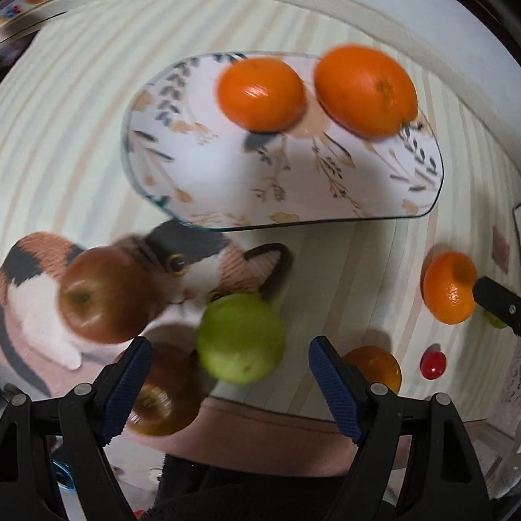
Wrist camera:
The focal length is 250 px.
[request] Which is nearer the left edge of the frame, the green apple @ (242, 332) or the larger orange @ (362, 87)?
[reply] the green apple
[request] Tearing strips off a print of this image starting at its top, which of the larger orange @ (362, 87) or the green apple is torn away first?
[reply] the larger orange
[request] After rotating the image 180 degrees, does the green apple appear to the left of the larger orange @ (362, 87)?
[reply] no
